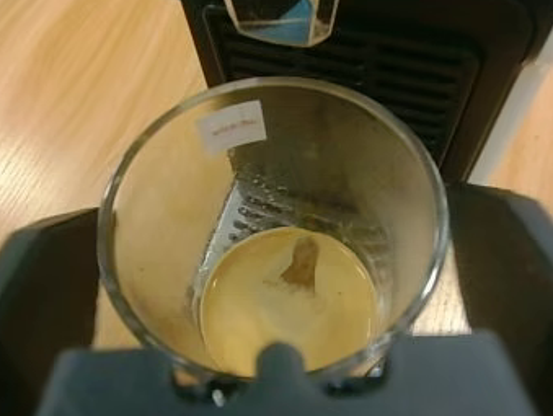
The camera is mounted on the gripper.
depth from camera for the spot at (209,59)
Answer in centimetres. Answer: I'd say 14.2 centimetres.
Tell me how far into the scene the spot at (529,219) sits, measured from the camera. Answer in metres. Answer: I'd estimate 0.091 metres.
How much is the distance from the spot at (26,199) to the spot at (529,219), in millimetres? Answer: Roughly 225 millimetres.
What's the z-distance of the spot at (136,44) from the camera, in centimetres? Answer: About 28.8 centimetres from the camera.
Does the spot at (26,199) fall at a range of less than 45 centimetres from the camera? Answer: yes
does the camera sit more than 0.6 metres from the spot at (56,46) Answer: no
